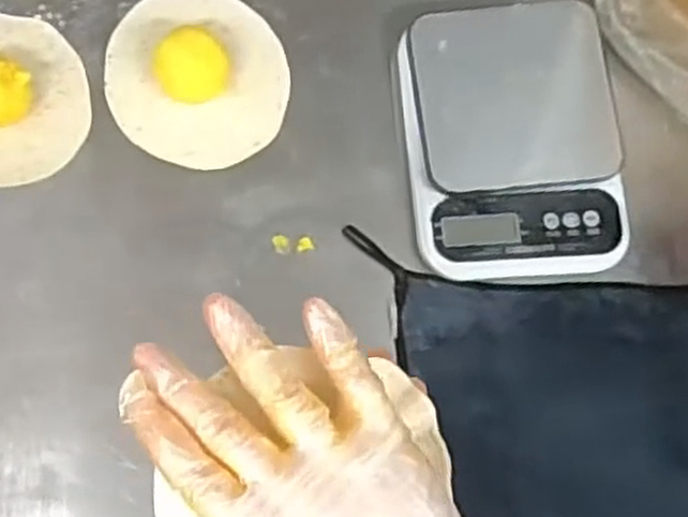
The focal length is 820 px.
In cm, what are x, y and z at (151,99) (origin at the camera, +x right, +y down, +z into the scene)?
(-14.8, -12.2, 61.6)

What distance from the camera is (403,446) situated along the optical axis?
1.041 feet

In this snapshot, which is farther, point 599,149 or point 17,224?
point 599,149

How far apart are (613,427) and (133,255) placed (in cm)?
36.5

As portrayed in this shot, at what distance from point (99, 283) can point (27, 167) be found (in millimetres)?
104

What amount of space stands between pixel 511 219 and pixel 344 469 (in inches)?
13.99

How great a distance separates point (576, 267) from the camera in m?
0.63

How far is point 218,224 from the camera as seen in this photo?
60.6cm

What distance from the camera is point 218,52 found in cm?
59.1

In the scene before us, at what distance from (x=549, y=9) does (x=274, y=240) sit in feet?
0.85

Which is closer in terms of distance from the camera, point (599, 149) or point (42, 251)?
point (42, 251)

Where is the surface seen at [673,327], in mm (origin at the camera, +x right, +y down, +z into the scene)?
(229, 51, 640)

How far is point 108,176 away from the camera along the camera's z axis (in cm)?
59.7

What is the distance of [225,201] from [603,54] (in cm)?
29.4

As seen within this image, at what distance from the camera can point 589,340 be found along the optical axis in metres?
0.63

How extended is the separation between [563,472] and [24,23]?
52.2 cm

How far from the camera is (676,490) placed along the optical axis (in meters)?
0.62

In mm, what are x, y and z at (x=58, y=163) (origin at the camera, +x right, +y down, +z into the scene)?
(-215, -72, 591)

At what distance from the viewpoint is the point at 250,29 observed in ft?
2.10

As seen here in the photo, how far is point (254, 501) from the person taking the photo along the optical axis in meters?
0.30
